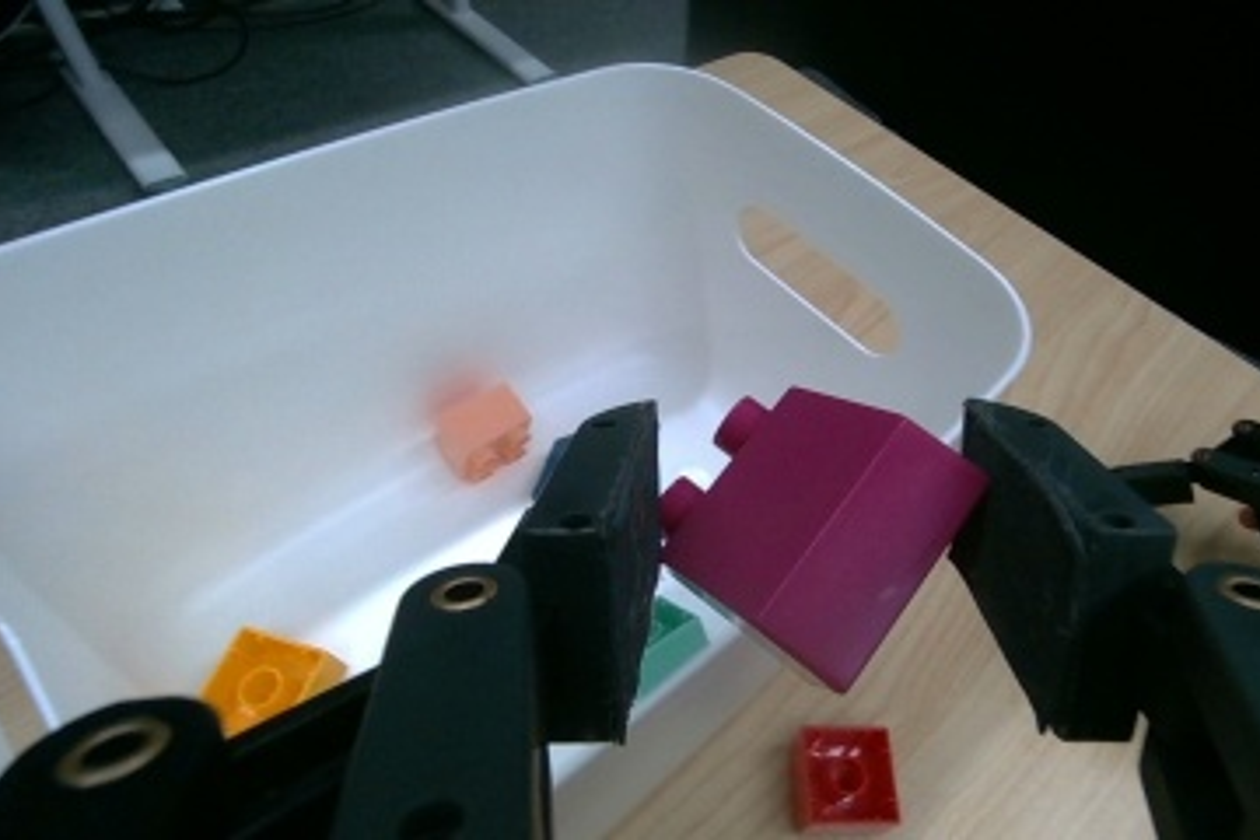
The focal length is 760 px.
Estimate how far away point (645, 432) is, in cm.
9.5
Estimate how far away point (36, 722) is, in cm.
24.8
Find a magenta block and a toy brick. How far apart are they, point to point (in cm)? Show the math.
Magenta block: at (810, 540), depth ≈ 9.0 cm
Toy brick: at (845, 792), depth ≈ 25.5 cm
Offset in the image plane ≈ 11.5 cm
Depth offset = 25.5 - 9.0 = 16.5 cm
Distance = √(offset in the image plane² + depth offset²) = √(11.5² + 16.5²) = 20.1 cm
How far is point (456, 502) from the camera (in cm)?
31.3
